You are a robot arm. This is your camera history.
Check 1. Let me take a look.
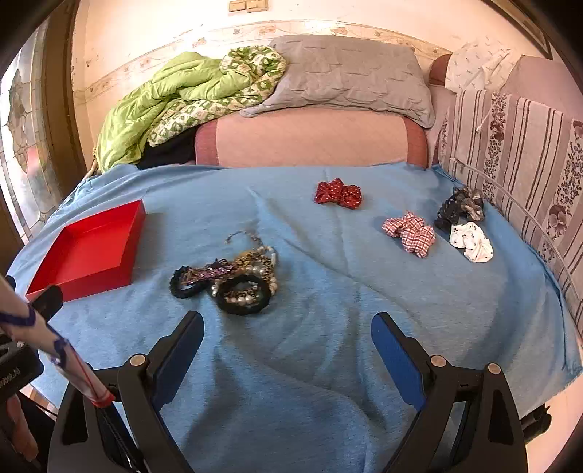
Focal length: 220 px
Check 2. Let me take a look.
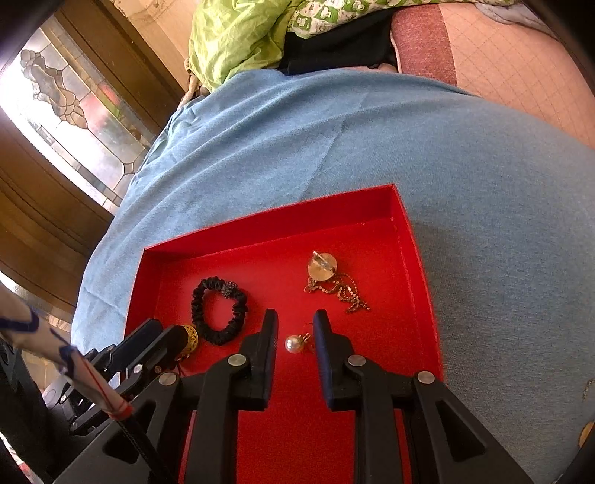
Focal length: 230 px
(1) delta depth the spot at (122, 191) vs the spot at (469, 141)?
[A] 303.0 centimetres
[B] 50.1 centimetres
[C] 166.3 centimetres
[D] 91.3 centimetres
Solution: [B] 50.1 centimetres
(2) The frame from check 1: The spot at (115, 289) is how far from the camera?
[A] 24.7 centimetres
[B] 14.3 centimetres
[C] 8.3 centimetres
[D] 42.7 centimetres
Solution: [A] 24.7 centimetres
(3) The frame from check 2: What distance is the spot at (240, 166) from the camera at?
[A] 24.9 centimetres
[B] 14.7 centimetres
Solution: [A] 24.9 centimetres
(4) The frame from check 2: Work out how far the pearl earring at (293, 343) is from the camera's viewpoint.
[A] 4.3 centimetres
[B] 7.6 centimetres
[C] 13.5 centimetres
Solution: [C] 13.5 centimetres
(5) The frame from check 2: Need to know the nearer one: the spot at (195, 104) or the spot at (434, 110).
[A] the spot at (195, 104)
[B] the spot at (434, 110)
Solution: [B] the spot at (434, 110)
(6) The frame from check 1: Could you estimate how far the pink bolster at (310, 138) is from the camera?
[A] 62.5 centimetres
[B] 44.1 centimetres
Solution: [A] 62.5 centimetres
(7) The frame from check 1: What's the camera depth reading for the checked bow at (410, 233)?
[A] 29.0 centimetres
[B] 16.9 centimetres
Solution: [A] 29.0 centimetres
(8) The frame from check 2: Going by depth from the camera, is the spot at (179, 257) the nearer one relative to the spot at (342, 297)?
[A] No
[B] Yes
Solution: [A] No
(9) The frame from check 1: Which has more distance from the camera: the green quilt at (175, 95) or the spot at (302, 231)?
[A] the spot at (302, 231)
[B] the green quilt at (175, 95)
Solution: [B] the green quilt at (175, 95)
